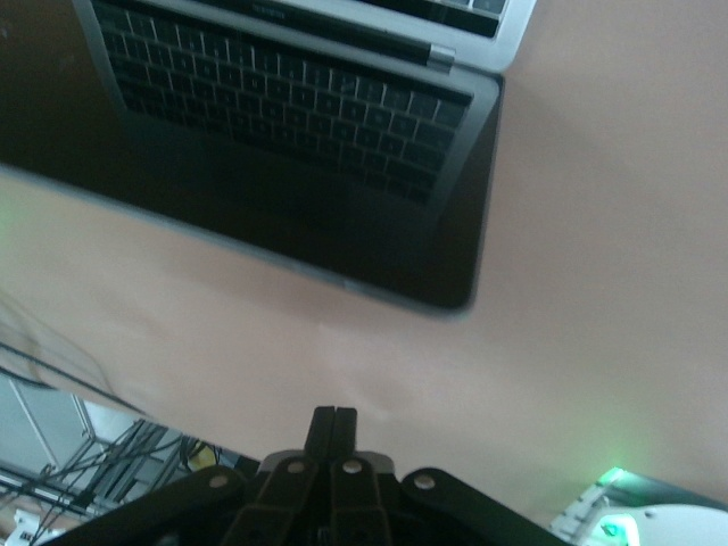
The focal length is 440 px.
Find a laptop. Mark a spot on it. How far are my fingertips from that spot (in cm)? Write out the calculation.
Where the fingertips would meet: pixel (337, 435), depth ≈ 16.4 cm
Laptop: pixel (314, 135), depth ≈ 29.8 cm
Forward = object depth − fingertip depth = 29.8 − 16.4 = 13.4 cm
Right of the fingertips ≈ -2.5 cm
Down from the fingertips ≈ -15.4 cm
Distance = √(forward² + right² + down²) = √(13.4² + (-2.5)² + (-15.4)²) = 20.6 cm
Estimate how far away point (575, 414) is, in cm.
41.7
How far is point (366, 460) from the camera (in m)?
0.124
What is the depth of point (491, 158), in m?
0.285
